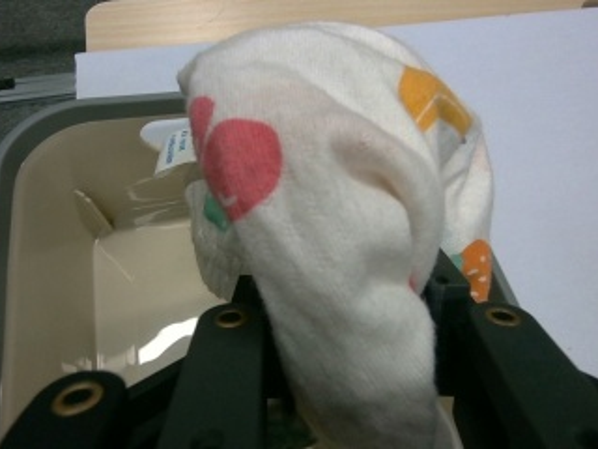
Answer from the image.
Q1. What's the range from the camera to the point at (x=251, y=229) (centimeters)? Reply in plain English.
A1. Measured from the camera, the point at (x=251, y=229) is 6.5 cm away.

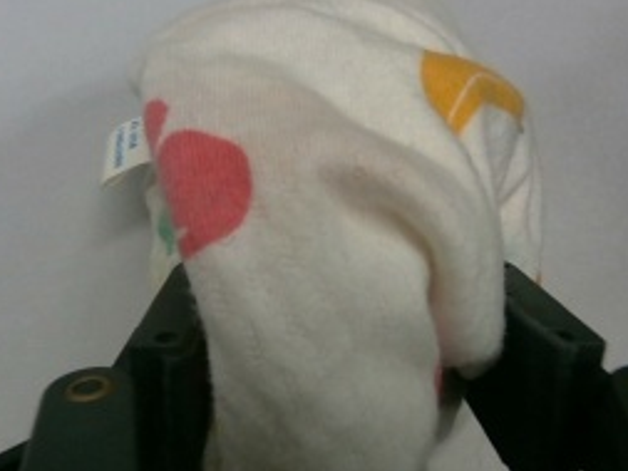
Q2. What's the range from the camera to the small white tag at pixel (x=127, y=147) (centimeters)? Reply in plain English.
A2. Measured from the camera, the small white tag at pixel (x=127, y=147) is 14.0 cm away.

